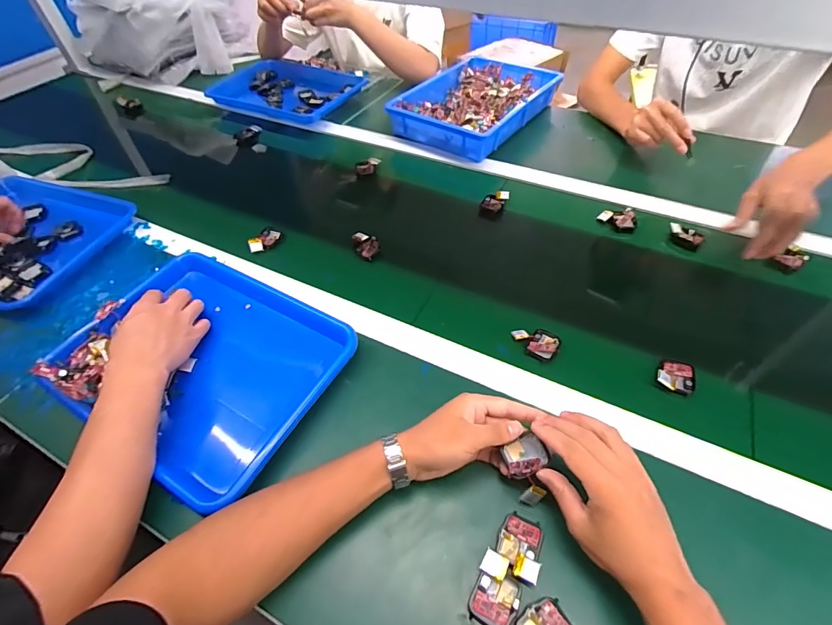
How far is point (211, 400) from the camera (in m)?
0.484
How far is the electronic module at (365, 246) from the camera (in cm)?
65.5
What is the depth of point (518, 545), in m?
0.377
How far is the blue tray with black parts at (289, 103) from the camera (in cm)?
102.7
